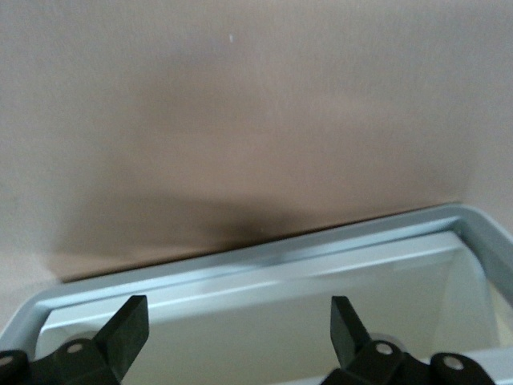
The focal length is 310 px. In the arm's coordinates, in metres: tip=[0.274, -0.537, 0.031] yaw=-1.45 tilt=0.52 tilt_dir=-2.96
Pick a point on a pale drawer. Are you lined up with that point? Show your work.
Pale drawer: pixel (264, 273)
Spot straight below the gripper: (239, 284)
Gap right in the picture ≈ 0.015 m
Gap up in the picture ≈ 0.004 m
Picture right, in the arm's axes = (cos(yaw), sin(yaw)) = (cos(-1.45), sin(-1.45)) = (0.121, -0.993)
Picture up, in the arm's axes = (-sin(yaw), cos(yaw)) = (0.993, 0.121)
Move = gap right × picture right + gap up × picture up = 0.015 × (0.121, -0.993) + 0.004 × (0.993, 0.121) = (0.006, -0.014) m
Goal = tip + move = (0.274, -0.537) + (0.006, -0.014) = (0.280, -0.551) m
Length of the move = √(0.006² + (-0.014)²) = 0.015 m
Lined up (within 0.02 m)? 0.015 < 0.02, so yes
